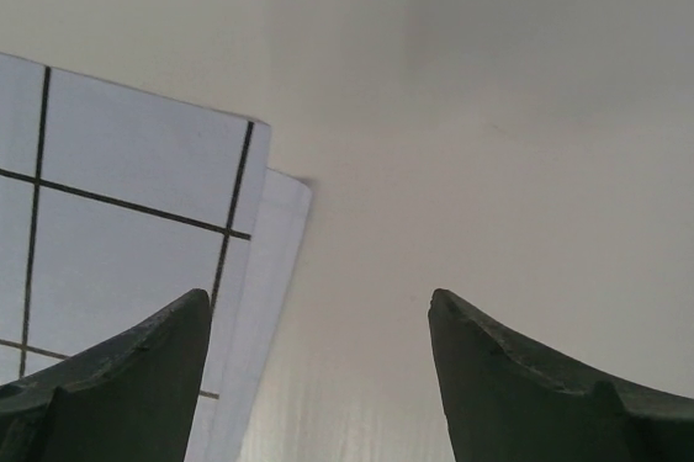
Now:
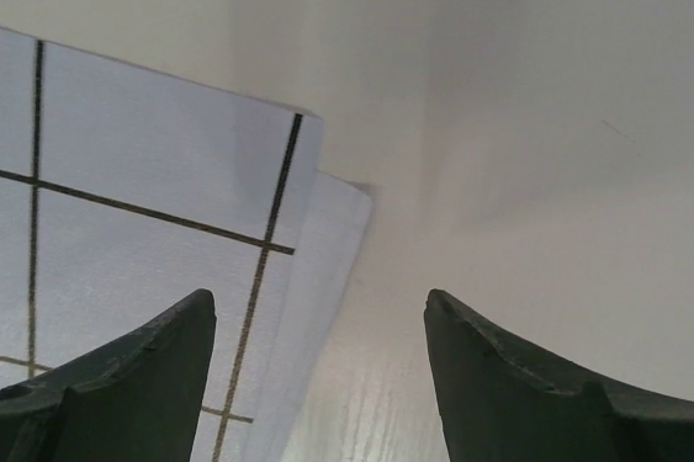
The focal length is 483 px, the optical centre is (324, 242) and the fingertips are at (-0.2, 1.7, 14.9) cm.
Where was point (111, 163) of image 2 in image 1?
[101, 164]
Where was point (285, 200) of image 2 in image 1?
[242, 193]
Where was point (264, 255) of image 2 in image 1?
[226, 240]
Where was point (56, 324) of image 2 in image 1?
[48, 307]
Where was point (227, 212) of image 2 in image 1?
[195, 204]
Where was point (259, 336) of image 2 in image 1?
[223, 315]
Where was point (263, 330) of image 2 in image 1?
[226, 309]
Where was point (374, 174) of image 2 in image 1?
[313, 170]
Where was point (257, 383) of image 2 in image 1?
[222, 360]
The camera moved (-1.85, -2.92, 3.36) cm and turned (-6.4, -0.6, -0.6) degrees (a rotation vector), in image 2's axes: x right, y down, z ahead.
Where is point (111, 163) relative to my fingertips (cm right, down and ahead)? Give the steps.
Same point in image 1: (101, 164)
Lens distortion: small
With the camera's turn undone = (101, 164) rotated by (6.4, 0.6, 0.6) degrees = (103, 106)
Disparity in y = 106 - 163 = -57 px
Pixels from centre = 106 - 242 = -136 px
Depth = (focal length · move down - pixels from centre · move ahead) / disparity = (483 · (-2.92) - (-136) · 3.36) / (-57) = (-1410.36 - (-456.96)) / (-57) = -953.4 / (-57) = 16.7 cm
Right of the camera = (x - centre x) · depth / focal length = (111 - 324) · 16.7 / 483 = -7.4 cm
Down from the camera = (y - centre y) · depth / focal length = (163 - 242) · 16.7 / 483 = -2.7 cm
From the fingertips = (right, down, depth) - fingertips = (-7.4, -2.7, 16.7) - (-0.2, 1.7, 14.9) = (-7.2, -4.4, 1.8) cm
Would closing now pinch that exact spot? no
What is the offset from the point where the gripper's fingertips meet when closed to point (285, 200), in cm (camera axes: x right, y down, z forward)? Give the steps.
Same point in image 1: (242, 193)
Lens distortion: small
With the camera's turn undone = (242, 193) rotated by (6.4, 0.6, 0.6) degrees = (247, 137)
Disparity in y = 137 - 200 = -63 px
Pixels from centre = 137 - 242 = -105 px
Depth = (focal length · move down - pixels from centre · move ahead) / disparity = (483 · (-2.92) - (-105) · 3.36) / (-63) = (-1410.36 - (-352.8)) / (-63) = -1057.56 / (-63) = 16.8 cm
Right of the camera = (x - centre x) · depth / focal length = (285 - 324) · 16.8 / 483 = -1.4 cm
Down from the camera = (y - centre y) · depth / focal length = (200 - 242) · 16.8 / 483 = -1.5 cm
From the fingertips = (right, down, depth) - fingertips = (-1.4, -1.5, 16.8) - (-0.2, 1.7, 14.9) = (-1.2, -3.2, 1.9) cm
Would closing now pinch that exact spot? no
